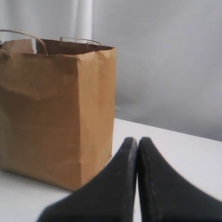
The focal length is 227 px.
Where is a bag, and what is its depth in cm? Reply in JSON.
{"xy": [51, 102], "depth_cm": 39.9}
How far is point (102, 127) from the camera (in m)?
0.502
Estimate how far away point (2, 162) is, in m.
0.495
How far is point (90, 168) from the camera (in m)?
0.485
